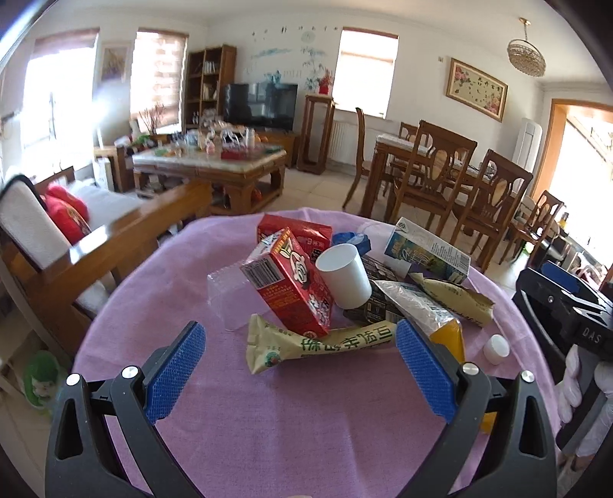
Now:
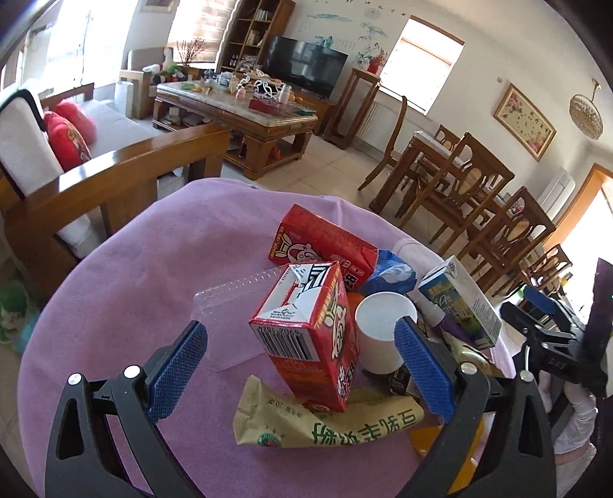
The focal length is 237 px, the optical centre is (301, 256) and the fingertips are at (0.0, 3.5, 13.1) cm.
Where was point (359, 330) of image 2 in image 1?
[320, 271]
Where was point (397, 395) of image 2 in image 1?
[374, 323]
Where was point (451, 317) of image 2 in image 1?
[418, 266]
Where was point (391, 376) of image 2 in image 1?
[365, 309]
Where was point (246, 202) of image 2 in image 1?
[235, 225]
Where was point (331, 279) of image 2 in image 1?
[281, 236]
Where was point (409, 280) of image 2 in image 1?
[363, 242]
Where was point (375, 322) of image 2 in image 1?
[331, 263]
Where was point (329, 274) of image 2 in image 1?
[281, 234]
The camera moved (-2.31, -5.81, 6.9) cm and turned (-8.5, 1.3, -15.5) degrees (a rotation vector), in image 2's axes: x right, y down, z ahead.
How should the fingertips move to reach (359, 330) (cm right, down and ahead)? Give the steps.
Match in image 1: (320, 271)
Lens distortion: small
With the camera's turn undone = (320, 271) rotated by (8.5, -1.3, 15.5) degrees = (315, 240)
Parallax in y = 240 − 330 = -90 px
Pixels from centre = 240 − 256 = -16 px
Depth = (focal length × move down − pixels from centre × move ahead) ÷ parallax = (237 × (-5.81) − (-16) × 6.9) ÷ (-90) = (-1376.97 − (-110.4)) ÷ (-90) = -1266.57 ÷ (-90) = 14.1 cm
Right of the camera ≈ 3.6 cm
Down from the camera ≈ 4.6 cm
From the fingertips = (right, down, depth) − fingertips = (3.6, 4.6, 14.1) − (0.0, 3.5, 13.1) = (3.6, 1.1, 1.0) cm
Would closing now pinch that exact spot? maybe
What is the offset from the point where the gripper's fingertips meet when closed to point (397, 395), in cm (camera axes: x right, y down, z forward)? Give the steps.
Match in image 1: (374, 323)
Lens distortion: too large to triangulate
Depth by eye ≈ 14.2 cm
Right of the camera ≈ 7.1 cm
Down from the camera ≈ 10.2 cm
From the fingertips = (right, down, depth) − fingertips = (7.1, 10.2, 14.2) − (0.0, 3.5, 13.1) = (7.1, 6.7, 1.1) cm
Would closing now pinch that exact spot? no
